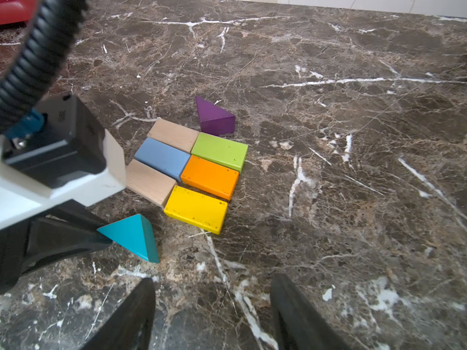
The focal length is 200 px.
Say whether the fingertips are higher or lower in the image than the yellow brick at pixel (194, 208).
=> Lower.
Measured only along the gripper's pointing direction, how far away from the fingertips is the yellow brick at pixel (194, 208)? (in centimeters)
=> Around 9.9 cm.
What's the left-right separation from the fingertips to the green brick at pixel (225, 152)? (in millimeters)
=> Right by 11 mm.
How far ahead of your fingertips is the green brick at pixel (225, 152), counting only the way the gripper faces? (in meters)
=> Around 0.146 m.
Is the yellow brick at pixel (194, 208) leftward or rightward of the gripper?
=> Left.
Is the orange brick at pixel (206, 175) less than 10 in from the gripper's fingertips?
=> Yes.
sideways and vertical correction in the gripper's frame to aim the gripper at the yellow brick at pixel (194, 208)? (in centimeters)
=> Left by 2.1 cm; down by 2.9 cm.
